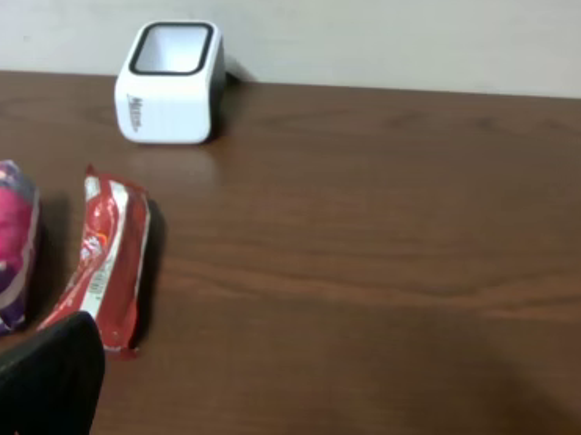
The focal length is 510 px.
How far apart are the fingertips and the red wrapper in metres?
0.234
In image terms, is the white desktop scanner left of the end effector? Reply YES or NO.
YES
how much further forward from the gripper tips to the white desktop scanner
Answer in metres.
0.380
